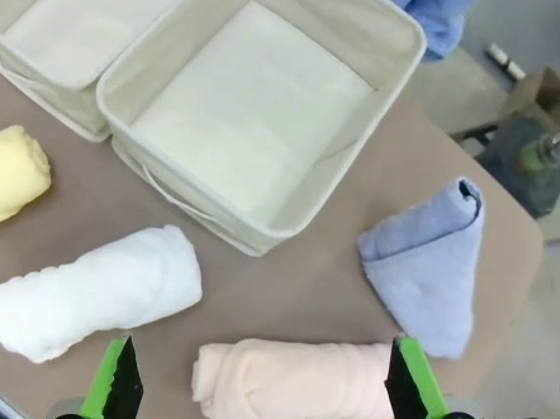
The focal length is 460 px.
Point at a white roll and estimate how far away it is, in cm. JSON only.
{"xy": [136, 280], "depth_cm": 41.3}
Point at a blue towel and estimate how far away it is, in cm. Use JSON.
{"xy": [421, 252], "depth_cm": 42.0}
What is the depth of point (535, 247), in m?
0.590
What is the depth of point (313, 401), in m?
0.427
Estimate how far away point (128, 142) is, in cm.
38.7
